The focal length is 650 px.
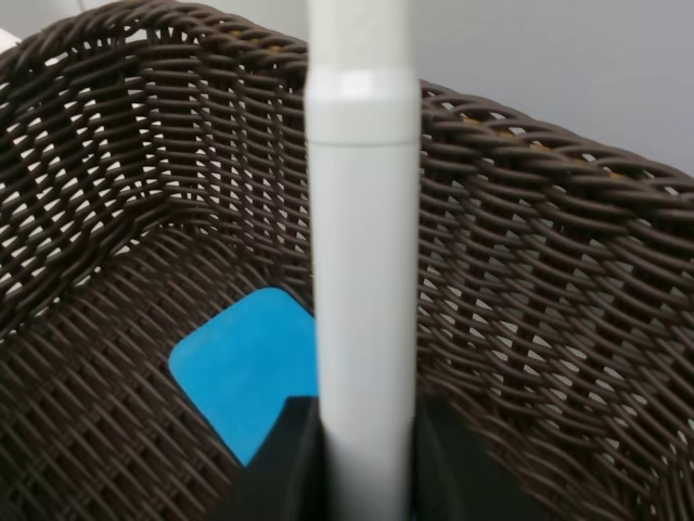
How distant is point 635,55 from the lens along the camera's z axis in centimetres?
25.9

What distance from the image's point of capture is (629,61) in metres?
0.262

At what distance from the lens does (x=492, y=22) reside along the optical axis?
11.60 inches

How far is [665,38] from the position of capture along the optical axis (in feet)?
0.819

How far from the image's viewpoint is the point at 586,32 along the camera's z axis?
0.270 metres

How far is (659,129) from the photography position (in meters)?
0.268

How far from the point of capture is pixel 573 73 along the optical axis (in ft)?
0.920

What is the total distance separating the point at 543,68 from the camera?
0.288m
